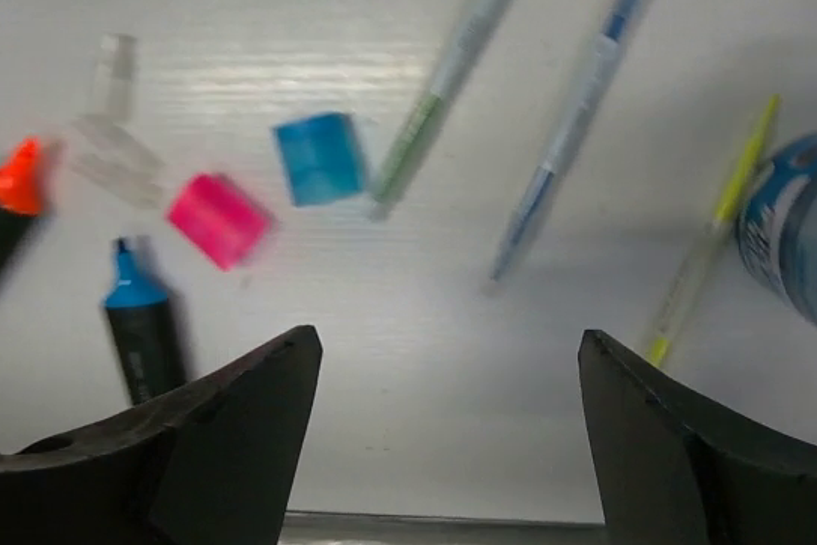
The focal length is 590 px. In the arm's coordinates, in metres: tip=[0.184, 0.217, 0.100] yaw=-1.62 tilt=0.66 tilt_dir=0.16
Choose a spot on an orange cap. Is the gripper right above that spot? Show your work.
Orange cap: at (9, 184)
Spot straight below the gripper: (489, 270)
Offset right in the picture ≈ -0.187 m
Offset up in the picture ≈ 0.033 m
Picture right, in the arm's axes = (cos(yaw), sin(yaw)) = (cos(-1.62), sin(-1.62)) = (-0.049, -0.999)
Picture up, in the arm's axes = (-sin(yaw), cos(yaw)) = (0.999, -0.049)
Move = offset right · picture right + offset up · picture up = -0.187 · (-0.049, -0.999) + 0.033 · (0.999, -0.049) = (0.042, 0.185) m
Target = tip + move = (0.184, 0.217) + (0.042, 0.185) = (0.226, 0.402) m
Length of the move = √(0.042² + 0.185²) = 0.190 m
Lined up (within 0.02 m)? 0.190 ≥ 0.02, so no
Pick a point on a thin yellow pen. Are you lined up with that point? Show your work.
Thin yellow pen: at (704, 252)
Spot straight below the gripper: (489, 270)
Offset right in the picture ≈ 0.081 m
Offset up in the picture ≈ 0.009 m
Picture right, in the arm's axes = (cos(yaw), sin(yaw)) = (cos(-1.62), sin(-1.62)) = (-0.049, -0.999)
Picture up, in the arm's axes = (-sin(yaw), cos(yaw)) = (0.999, -0.049)
Move = offset right · picture right + offset up · picture up = 0.081 · (-0.049, -0.999) + 0.009 · (0.999, -0.049) = (0.005, -0.081) m
Target = tip + move = (0.184, 0.217) + (0.005, -0.081) = (0.189, 0.136) m
Length of the move = √(0.005² + (-0.081)²) = 0.081 m
Lined up (within 0.02 m)? 0.081 ≥ 0.02, so no
